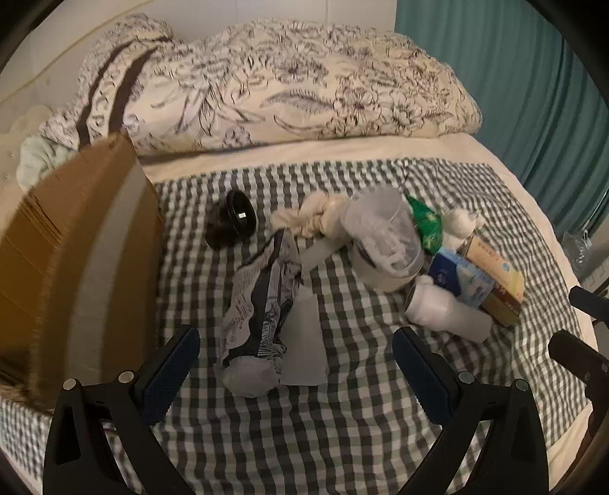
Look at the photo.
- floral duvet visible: yes
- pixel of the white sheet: (305, 343)
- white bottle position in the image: (442, 310)
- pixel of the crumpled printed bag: (263, 301)
